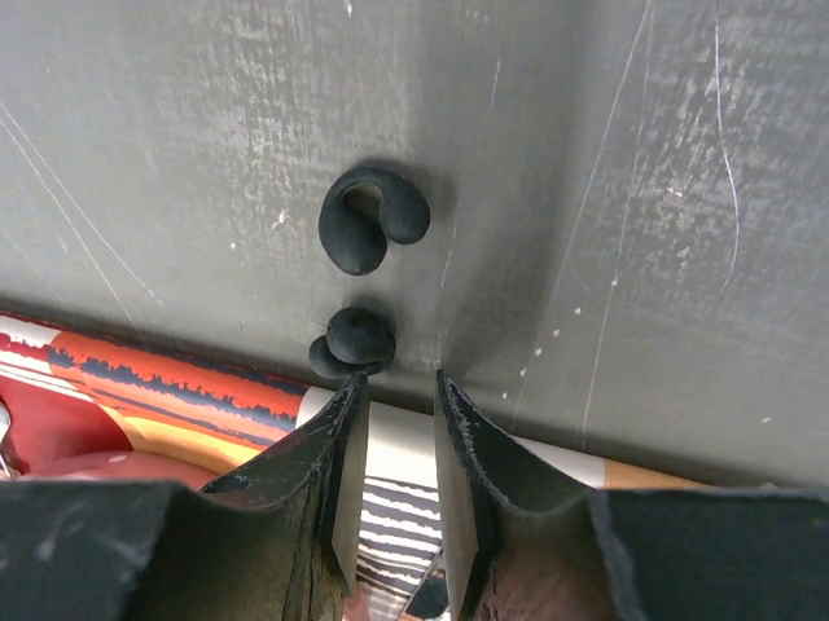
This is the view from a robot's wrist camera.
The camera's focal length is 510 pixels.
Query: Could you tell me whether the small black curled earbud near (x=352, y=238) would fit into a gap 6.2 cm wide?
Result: yes
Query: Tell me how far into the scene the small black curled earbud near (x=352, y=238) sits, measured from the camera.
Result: ~11.7 cm
